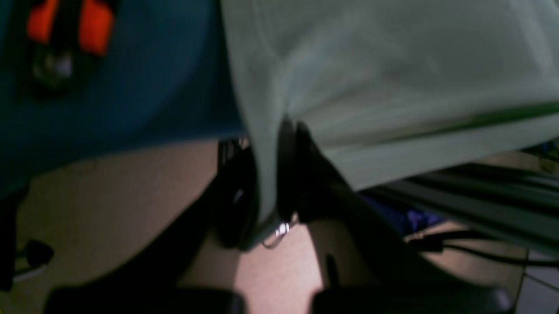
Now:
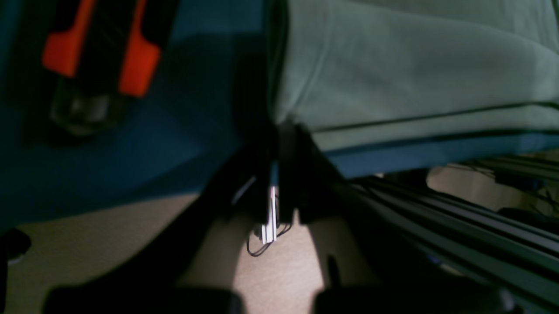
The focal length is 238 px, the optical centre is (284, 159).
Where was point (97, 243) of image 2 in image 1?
[120, 243]
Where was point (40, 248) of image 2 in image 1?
[68, 252]
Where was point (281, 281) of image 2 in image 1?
[299, 271]
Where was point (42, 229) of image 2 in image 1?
[68, 233]
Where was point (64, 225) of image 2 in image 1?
[88, 228]
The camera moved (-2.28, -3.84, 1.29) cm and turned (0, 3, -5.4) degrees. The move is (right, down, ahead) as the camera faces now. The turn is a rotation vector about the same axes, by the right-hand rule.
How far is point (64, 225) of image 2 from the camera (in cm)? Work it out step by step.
Same point in image 1: (88, 228)
Lens distortion: small
Without the rotation = (88, 228) rotated by (0, -3, 5.4) degrees = (60, 211)
Parallax in y = 211 − 225 = -14 px
Pixels from centre = 211 − 159 = 52 px
Depth = (focal length × move down − pixels from centre × move ahead) ÷ parallax = (238 × (-3.84) − 52 × 1.29) ÷ (-14) = (-913.92 − 67.08) ÷ (-14) = -981 ÷ (-14) = 70.1 cm
